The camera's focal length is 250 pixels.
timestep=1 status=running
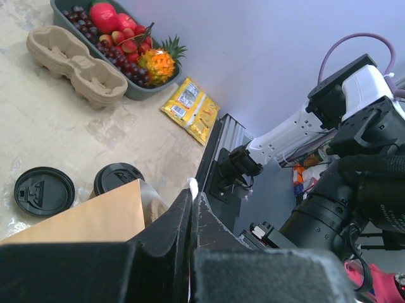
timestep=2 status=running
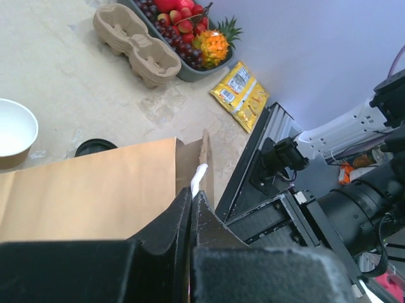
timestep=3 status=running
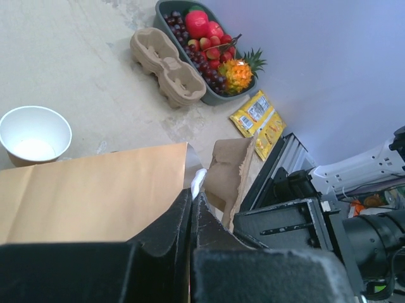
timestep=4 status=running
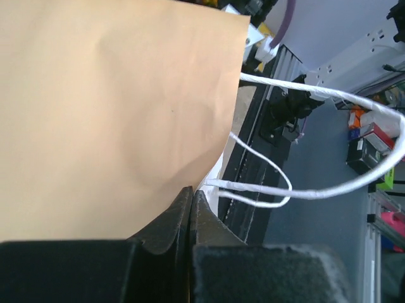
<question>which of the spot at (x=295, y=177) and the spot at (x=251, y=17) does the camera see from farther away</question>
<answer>the spot at (x=295, y=177)</answer>
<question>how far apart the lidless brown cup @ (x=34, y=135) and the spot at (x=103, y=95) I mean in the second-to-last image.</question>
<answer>177 mm</answer>
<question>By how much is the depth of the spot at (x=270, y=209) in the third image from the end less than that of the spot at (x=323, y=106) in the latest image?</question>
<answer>647 mm</answer>
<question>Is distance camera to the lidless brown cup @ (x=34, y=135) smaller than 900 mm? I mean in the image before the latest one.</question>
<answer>yes</answer>
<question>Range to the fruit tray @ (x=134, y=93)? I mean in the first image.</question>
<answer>656 mm</answer>
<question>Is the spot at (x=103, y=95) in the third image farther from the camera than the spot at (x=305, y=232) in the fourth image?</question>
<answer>no</answer>
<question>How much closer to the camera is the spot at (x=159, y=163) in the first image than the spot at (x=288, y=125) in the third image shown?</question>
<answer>304 mm</answer>
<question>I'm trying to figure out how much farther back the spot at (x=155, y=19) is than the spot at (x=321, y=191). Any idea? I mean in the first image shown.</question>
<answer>568 mm</answer>
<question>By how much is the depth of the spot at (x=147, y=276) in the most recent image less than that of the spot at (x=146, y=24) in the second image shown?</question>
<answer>573 mm</answer>
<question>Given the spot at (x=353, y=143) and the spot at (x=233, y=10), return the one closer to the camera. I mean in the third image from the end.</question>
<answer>the spot at (x=353, y=143)</answer>
